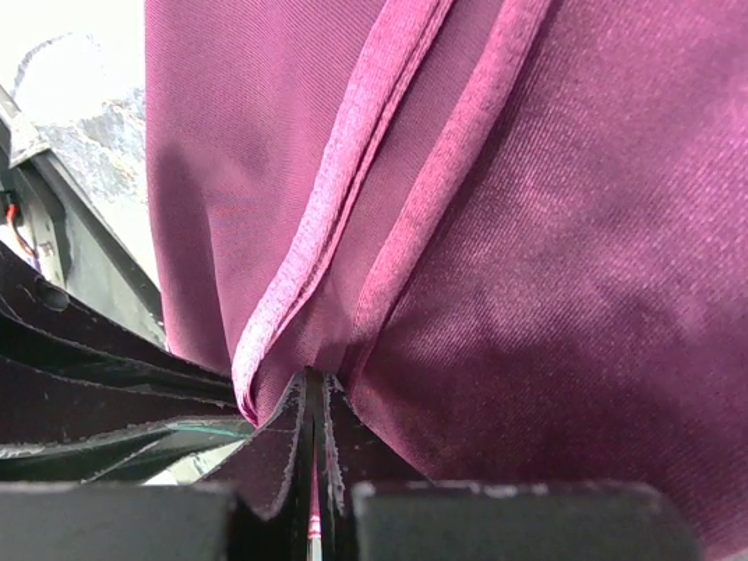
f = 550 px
Question: What is the separation between the fingertips and the napkin at (x=550, y=253) in cm? Digits only.
Answer: 7.9

